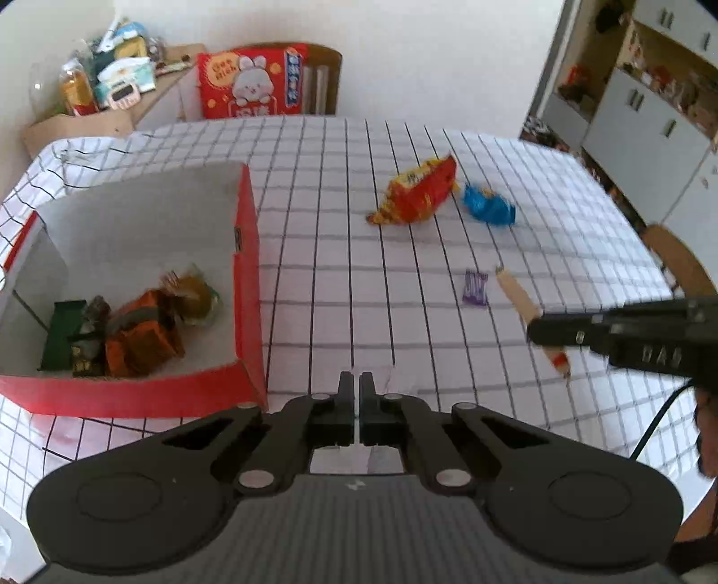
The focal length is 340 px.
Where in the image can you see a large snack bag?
(420,193)

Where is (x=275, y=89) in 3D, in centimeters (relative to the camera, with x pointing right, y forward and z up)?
(-25.2, 89.6, 66.3)

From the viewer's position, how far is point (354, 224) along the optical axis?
1.328 ft

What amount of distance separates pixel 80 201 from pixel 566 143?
120.50 inches

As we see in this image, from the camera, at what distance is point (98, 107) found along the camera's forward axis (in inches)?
20.69

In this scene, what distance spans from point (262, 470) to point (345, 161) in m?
0.491

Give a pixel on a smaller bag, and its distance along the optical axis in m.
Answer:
(487,207), 0.418 m

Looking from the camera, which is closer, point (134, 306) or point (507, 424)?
point (507, 424)

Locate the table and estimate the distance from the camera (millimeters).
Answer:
(341,279), 355 millimeters

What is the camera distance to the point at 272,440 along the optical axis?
0.076m

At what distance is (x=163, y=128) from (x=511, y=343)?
0.706 metres

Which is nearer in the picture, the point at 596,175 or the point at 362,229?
the point at 362,229

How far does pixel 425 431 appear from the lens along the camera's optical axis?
79 mm

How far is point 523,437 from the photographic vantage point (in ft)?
0.235

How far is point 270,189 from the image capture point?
434mm

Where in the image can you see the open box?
(245, 252)

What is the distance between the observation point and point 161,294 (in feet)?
0.891

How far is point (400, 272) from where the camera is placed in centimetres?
36.8

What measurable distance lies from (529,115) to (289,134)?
2.923 m

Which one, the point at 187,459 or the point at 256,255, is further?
the point at 256,255

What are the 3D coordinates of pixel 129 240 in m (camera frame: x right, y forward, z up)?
(-0.264, 0.325, 0.068)

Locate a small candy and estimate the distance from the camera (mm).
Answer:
(475, 288), 356 mm
